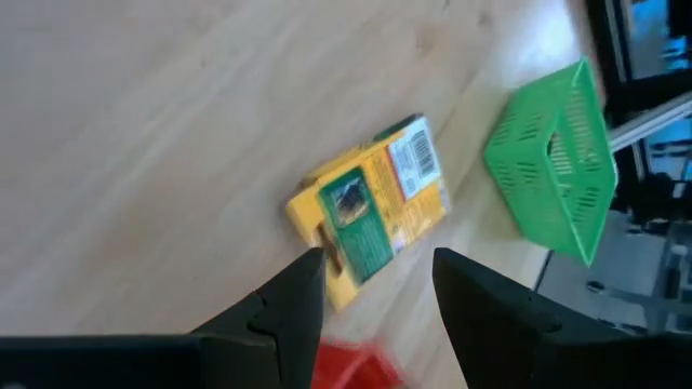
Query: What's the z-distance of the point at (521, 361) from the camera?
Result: 6.2 cm.
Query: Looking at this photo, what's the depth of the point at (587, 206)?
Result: 35.5 cm.
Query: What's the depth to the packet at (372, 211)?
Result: 20.0 cm.
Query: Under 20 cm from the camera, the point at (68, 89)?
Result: Yep.
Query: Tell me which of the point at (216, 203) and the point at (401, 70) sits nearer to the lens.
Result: The point at (216, 203).
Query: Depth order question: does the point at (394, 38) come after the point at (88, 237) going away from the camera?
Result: Yep.
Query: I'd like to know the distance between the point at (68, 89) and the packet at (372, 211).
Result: 14.4 cm.
